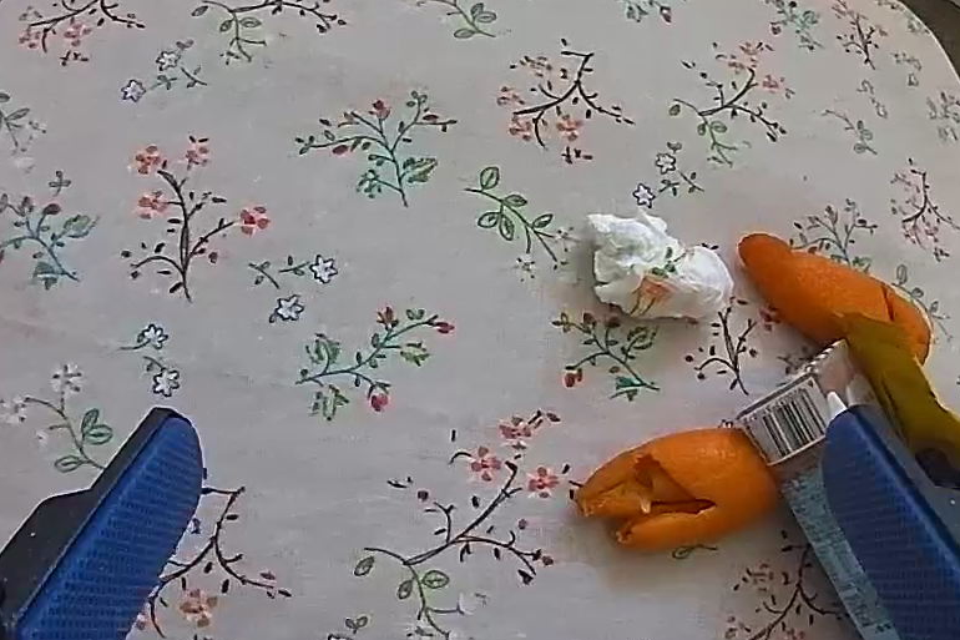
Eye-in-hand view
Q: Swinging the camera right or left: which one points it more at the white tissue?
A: Right
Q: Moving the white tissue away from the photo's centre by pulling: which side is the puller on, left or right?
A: Right
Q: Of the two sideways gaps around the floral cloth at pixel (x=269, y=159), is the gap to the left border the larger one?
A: No
